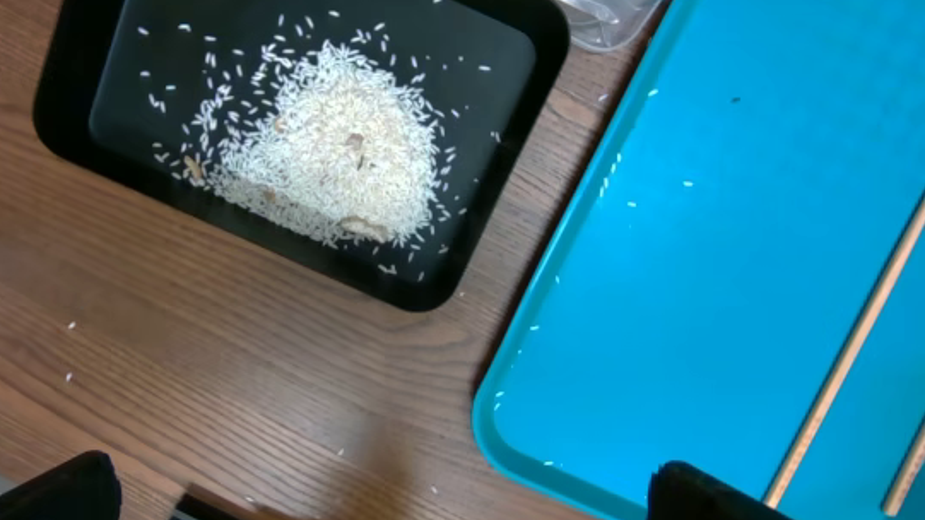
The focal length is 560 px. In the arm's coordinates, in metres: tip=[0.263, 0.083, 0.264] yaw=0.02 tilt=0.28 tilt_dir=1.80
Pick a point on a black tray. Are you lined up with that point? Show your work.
Black tray: at (493, 23)
Going straight down, the gripper lands at: (411, 267)
Gap right in the image ≈ 0.046 m
Gap up in the image ≈ 0.146 m
Image right, in the arm's axes = (cos(yaw), sin(yaw)) = (cos(0.02), sin(0.02)) = (1.000, 0.020)
Image up, in the arm's axes = (-sin(yaw), cos(yaw)) = (-0.020, 1.000)
Move = gap right × image right + gap up × image up = 0.046 × (1.000, 0.020) + 0.146 × (-0.020, 1.000) = (0.043, 0.147) m
Goal = tip + move = (0.263, 0.083) + (0.043, 0.147) = (0.306, 0.230) m
Length of the move = √(0.043² + 0.147²) = 0.153 m
Lined up (within 0.02 m)? 0.153 ≥ 0.02, so no
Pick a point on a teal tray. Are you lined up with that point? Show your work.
Teal tray: at (754, 180)
Going straight down, the gripper lands at: (411, 267)
Gap right in the image ≈ 0.206 m
Gap up in the image ≈ 0.057 m
Image right, in the arm's axes = (cos(yaw), sin(yaw)) = (cos(0.02), sin(0.02)) = (1.000, 0.020)
Image up, in the arm's axes = (-sin(yaw), cos(yaw)) = (-0.020, 1.000)
Move = gap right × image right + gap up × image up = 0.206 × (1.000, 0.020) + 0.057 × (-0.020, 1.000) = (0.205, 0.061) m
Goal = tip + move = (0.263, 0.083) + (0.205, 0.061) = (0.468, 0.144) m
Length of the move = √(0.205² + 0.061²) = 0.214 m
Lined up (within 0.02 m)? 0.214 ≥ 0.02, so no
